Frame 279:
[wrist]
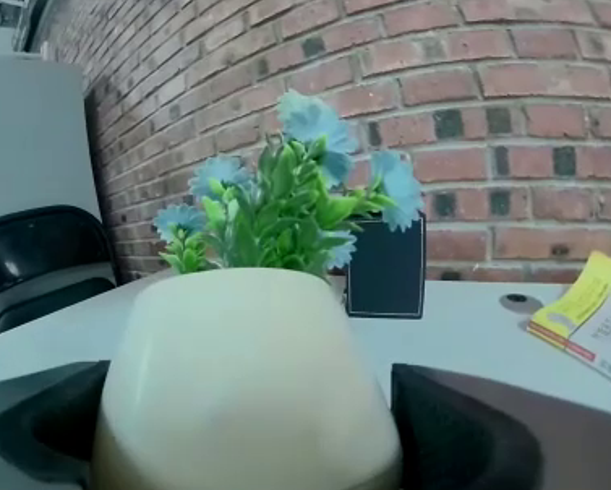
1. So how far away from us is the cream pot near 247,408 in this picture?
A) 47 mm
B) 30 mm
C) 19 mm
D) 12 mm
A
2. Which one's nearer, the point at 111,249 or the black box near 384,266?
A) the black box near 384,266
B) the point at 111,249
A
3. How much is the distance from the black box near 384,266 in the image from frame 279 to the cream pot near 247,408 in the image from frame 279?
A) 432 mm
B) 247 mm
B
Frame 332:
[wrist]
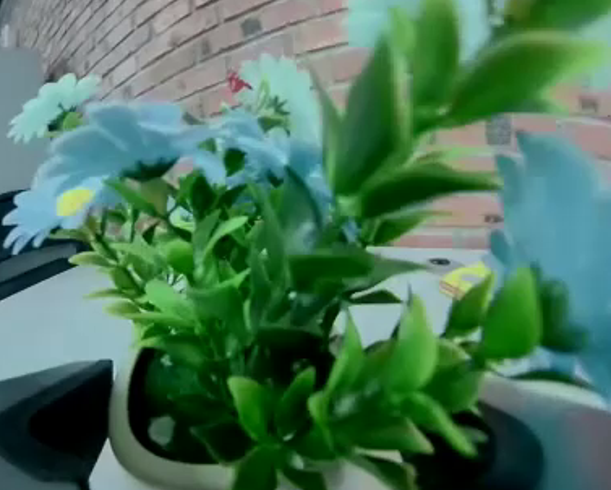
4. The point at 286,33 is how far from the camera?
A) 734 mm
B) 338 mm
B
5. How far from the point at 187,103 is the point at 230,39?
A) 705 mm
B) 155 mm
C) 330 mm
B
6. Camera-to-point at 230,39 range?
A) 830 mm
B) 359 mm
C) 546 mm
B
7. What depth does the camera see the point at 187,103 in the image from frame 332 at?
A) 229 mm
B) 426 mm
B
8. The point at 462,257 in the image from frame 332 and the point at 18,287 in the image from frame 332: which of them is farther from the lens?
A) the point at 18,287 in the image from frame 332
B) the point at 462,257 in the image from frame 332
A
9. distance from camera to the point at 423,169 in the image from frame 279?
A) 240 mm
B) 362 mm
B
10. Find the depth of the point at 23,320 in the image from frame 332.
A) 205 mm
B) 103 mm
A
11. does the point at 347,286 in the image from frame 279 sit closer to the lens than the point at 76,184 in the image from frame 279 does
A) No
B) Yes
B
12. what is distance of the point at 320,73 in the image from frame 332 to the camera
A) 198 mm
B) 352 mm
B
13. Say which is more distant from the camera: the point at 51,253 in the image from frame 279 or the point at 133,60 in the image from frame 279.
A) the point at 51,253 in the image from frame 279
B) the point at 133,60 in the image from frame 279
B
